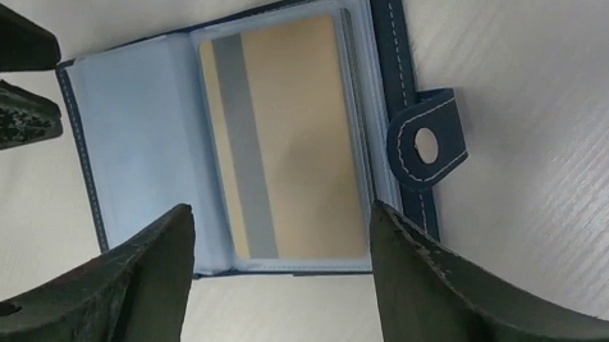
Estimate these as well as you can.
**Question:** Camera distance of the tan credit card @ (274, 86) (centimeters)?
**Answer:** The depth is 18.1 cm.

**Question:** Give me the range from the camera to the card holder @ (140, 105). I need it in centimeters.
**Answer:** Roughly 20.8 cm.

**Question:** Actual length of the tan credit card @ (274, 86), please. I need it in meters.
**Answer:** I'd say 0.085 m.

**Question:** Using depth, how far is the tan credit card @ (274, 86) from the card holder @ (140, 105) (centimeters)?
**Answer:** ~6.3 cm

